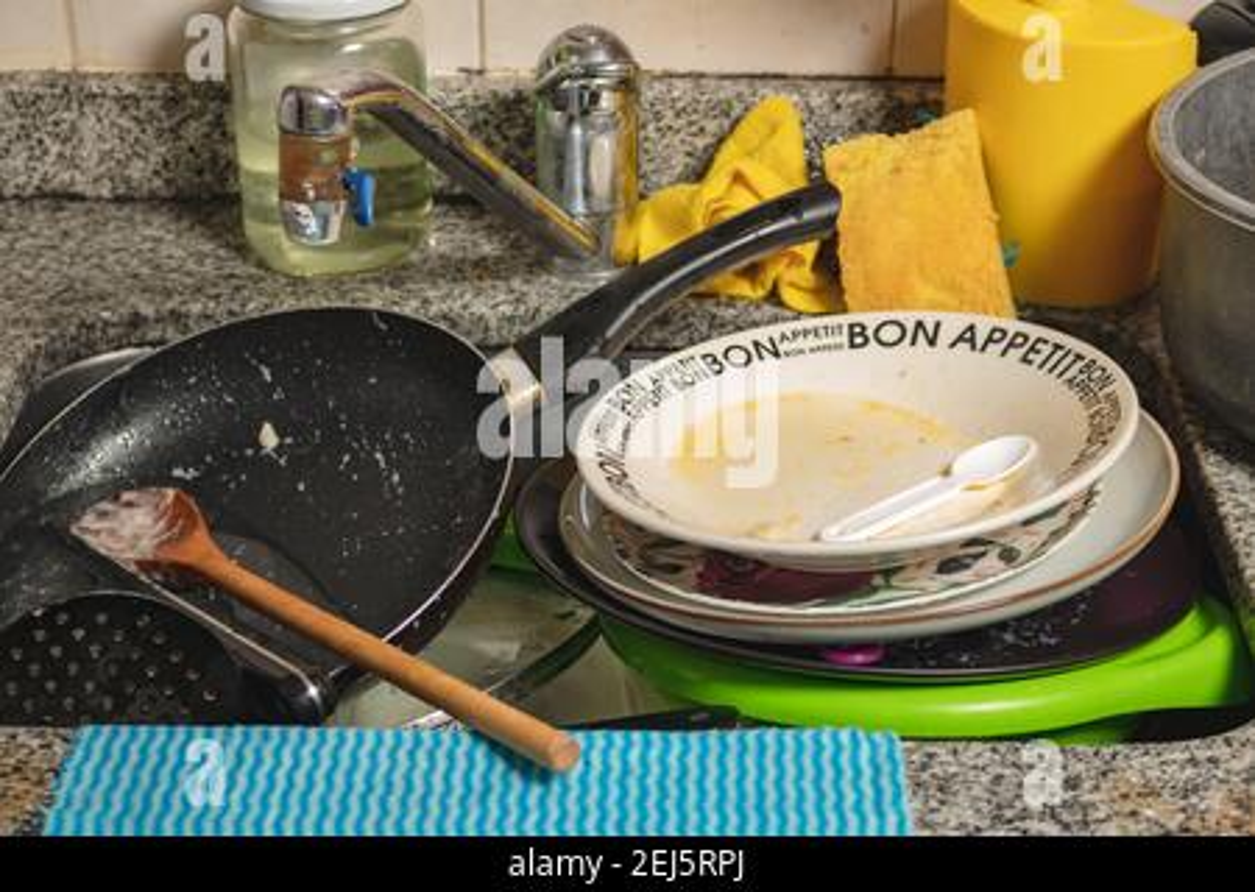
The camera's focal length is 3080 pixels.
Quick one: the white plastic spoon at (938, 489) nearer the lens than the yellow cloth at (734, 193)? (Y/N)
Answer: Y
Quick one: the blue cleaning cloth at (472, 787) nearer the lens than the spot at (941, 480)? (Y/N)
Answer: Y
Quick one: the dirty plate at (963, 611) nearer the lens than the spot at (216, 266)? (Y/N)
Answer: Y
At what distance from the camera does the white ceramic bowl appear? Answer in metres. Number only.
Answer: 1.32
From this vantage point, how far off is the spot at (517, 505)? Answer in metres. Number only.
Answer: 1.30
